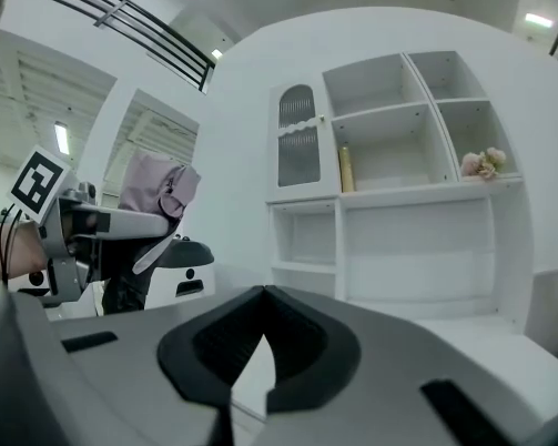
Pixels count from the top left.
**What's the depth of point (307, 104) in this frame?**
Approximately 64.7 centimetres.

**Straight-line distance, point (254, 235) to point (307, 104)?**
Approximately 78.8 centimetres.

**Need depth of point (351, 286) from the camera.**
Approximately 74.6 centimetres.

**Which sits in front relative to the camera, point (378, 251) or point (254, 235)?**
Point (378, 251).

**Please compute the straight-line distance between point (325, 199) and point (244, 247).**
Approximately 67.4 centimetres.

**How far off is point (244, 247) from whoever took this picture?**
Approximately 108.4 centimetres.

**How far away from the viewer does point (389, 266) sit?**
Approximately 67.3 centimetres.

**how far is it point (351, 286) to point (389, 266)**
Approximately 19.5 centimetres.

